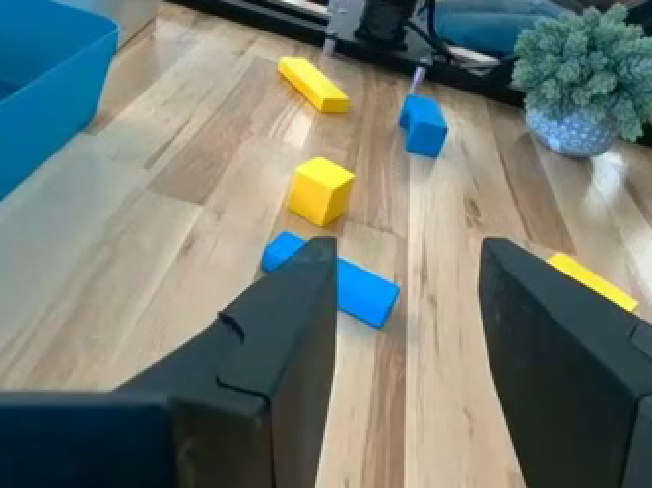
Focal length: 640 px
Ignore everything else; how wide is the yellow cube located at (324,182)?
4 centimetres
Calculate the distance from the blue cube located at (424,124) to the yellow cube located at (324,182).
16 centimetres
